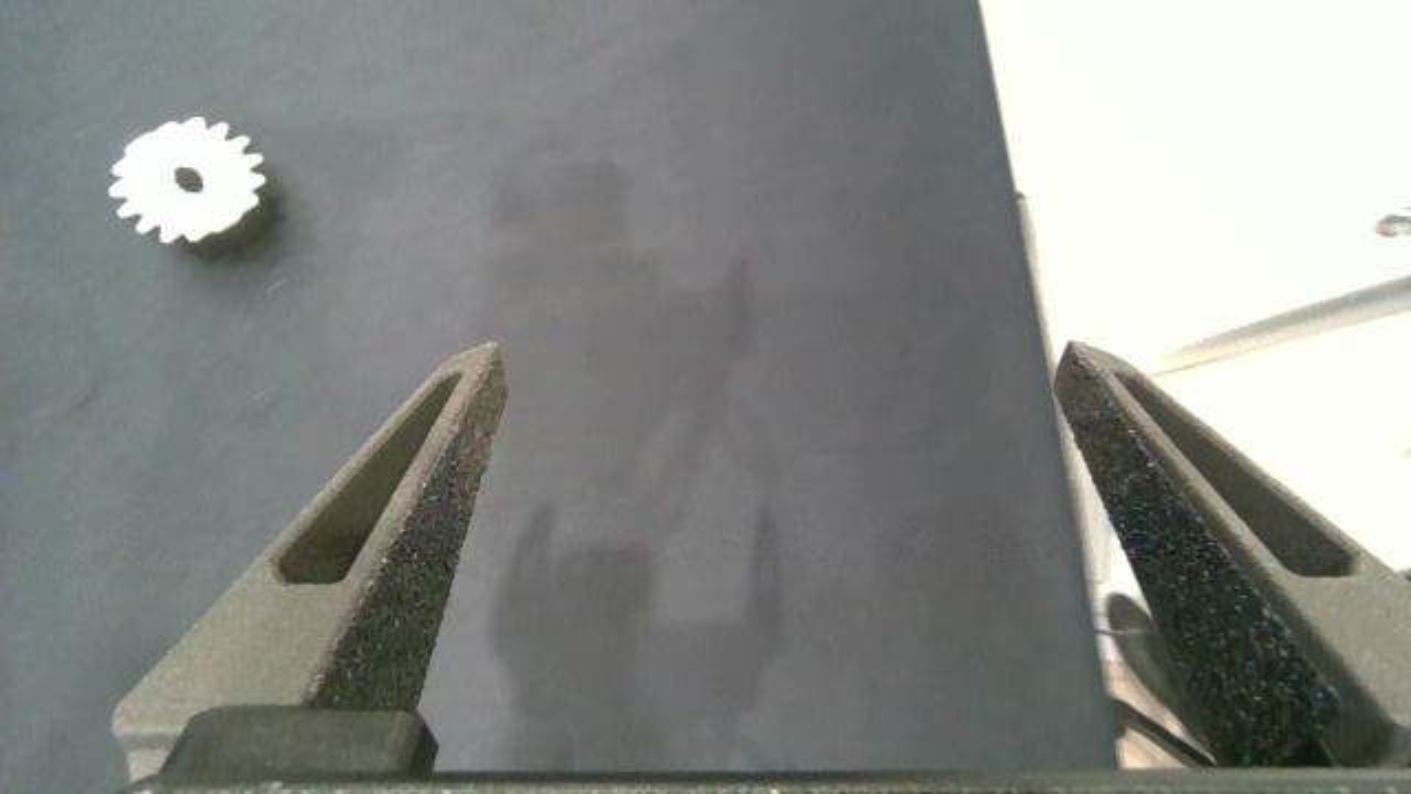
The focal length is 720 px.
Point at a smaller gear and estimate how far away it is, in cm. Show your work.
Position in the image: (188, 184)
Edges: (165, 123), (208, 234)
Span in pixels = √((208 - 165)² + (234 - 123)²) = 119 px
Real span ≈ 5.0 cm
Depth = focal length × real span / span in pixels = 720 × 5.0 / 119 = 30.3 cm
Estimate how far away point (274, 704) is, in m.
0.063
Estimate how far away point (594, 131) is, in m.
0.360
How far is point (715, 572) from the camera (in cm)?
33.3
